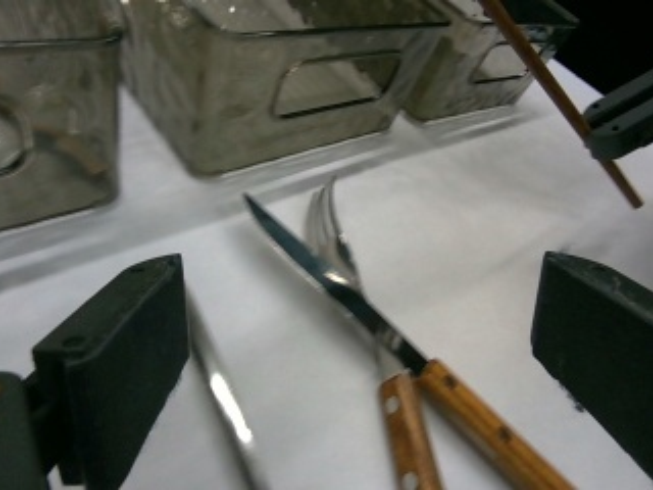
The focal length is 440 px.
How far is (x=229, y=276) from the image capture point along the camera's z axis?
0.620 feet

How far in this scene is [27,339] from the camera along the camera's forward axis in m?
0.148

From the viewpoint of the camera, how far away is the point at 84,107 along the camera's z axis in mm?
149

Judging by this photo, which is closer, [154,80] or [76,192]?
[76,192]

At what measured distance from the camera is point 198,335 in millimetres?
167

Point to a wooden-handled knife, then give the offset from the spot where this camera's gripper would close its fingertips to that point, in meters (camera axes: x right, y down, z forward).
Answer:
(343, 297), offset (-0.002, 0.014, 0.071)

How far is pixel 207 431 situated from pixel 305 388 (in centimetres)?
3.9

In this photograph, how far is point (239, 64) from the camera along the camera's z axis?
6.86 inches

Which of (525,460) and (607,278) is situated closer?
(607,278)

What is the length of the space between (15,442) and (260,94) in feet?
0.555

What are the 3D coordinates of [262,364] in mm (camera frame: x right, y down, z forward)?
(-25, 46, 169)

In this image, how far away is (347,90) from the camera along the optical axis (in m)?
0.253

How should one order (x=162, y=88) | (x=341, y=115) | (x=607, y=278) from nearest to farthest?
(x=607, y=278) → (x=162, y=88) → (x=341, y=115)

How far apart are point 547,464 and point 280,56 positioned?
0.629ft

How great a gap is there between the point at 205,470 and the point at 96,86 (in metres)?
0.130

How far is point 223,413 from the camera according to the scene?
153 mm

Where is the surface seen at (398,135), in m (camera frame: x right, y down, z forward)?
(0.050, -0.075, 0.303)

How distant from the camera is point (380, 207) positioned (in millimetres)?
249

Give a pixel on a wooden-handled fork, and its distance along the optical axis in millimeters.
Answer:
(327, 219), 214 millimeters
